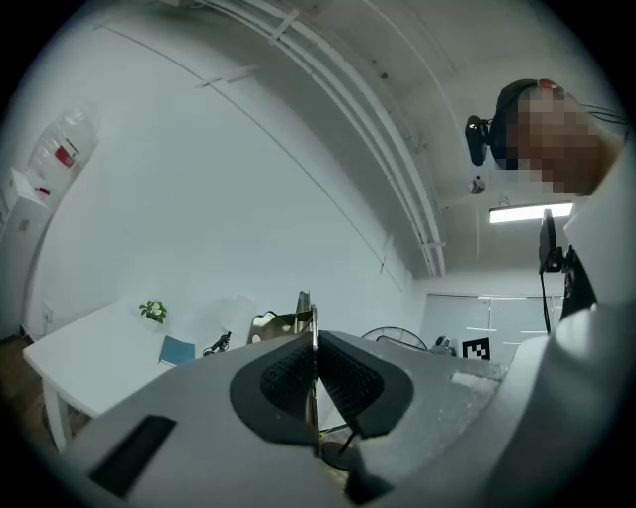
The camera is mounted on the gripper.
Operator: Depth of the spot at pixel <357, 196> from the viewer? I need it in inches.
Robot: around 68.4 inches
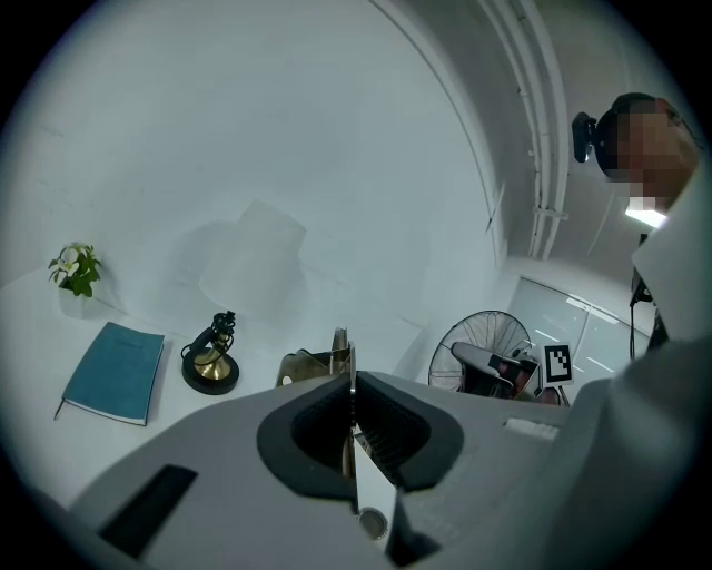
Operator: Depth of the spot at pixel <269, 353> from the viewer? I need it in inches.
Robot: around 18.5 inches
